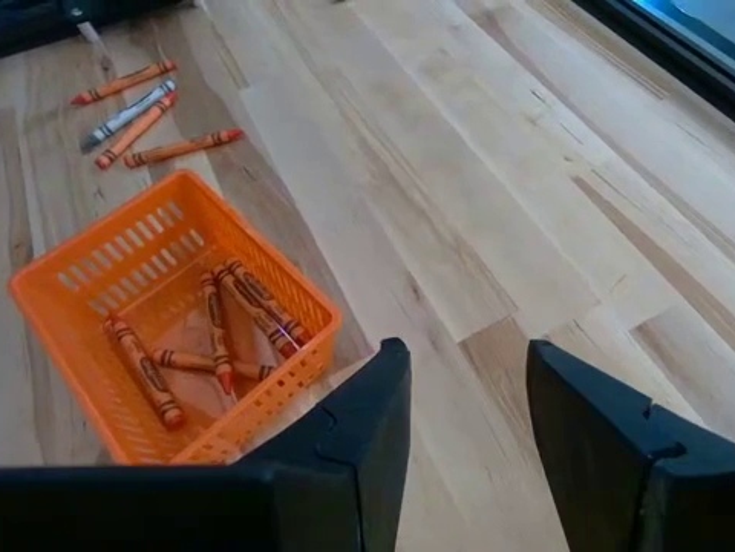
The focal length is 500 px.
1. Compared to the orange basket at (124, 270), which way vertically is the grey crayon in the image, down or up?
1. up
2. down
1
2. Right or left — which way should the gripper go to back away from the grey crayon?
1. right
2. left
1
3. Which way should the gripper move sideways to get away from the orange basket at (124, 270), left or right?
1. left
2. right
2
